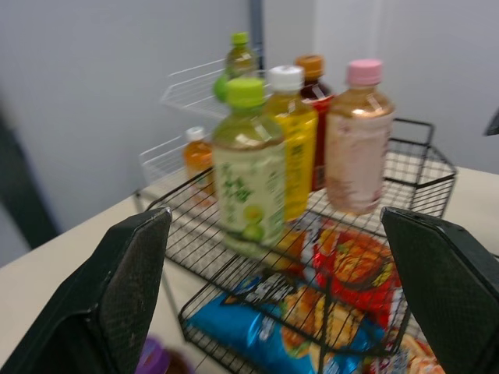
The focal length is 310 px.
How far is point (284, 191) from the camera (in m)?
0.280
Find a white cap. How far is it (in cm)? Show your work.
Pixel: (286, 77)
Opposite edges: (267, 78), (303, 78)
Span in the image = 303 - 267 = 36 px
Real span ≈ 3.1 cm
Distance from the camera = focal length × real span / span in the image = 310 × 3.1 / 36 = 26.7 cm
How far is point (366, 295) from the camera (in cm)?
31.9
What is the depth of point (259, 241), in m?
0.269
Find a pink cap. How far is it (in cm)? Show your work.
Pixel: (364, 72)
Opposite edges: (348, 72), (380, 72)
Span in the image = 380 - 348 = 32 px
Real span ≈ 2.8 cm
Distance from the camera = focal length × real span / span in the image = 310 × 2.8 / 32 = 27.1 cm
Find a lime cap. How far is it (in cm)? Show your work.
Pixel: (245, 91)
Opposite edges: (227, 93), (264, 91)
Span in the image = √((264 - 227)² + (93 - 91)²) = 37 px
Real span ≈ 2.7 cm
Distance from the camera = focal length × real span / span in the image = 310 × 2.7 / 37 = 22.6 cm
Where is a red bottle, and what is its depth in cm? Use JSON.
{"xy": [317, 95], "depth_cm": 31.5}
